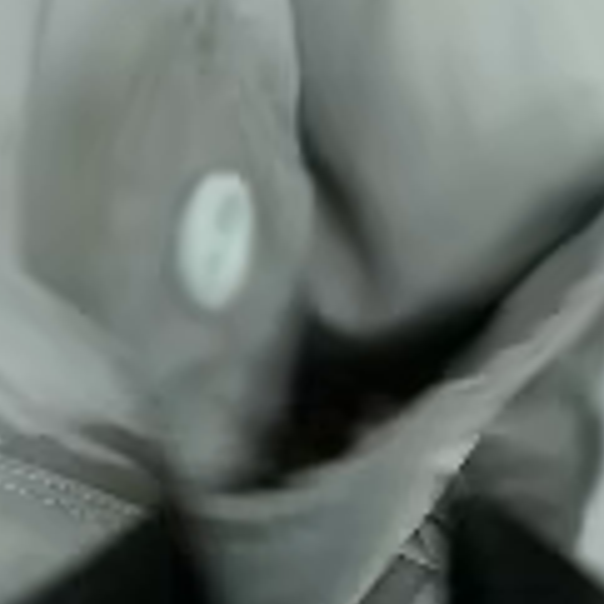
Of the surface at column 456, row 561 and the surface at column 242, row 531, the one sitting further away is the surface at column 242, row 531.
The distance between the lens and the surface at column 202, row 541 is 5.6 in.
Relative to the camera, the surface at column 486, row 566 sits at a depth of 4.8 in.
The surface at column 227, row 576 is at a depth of 5.7 in.
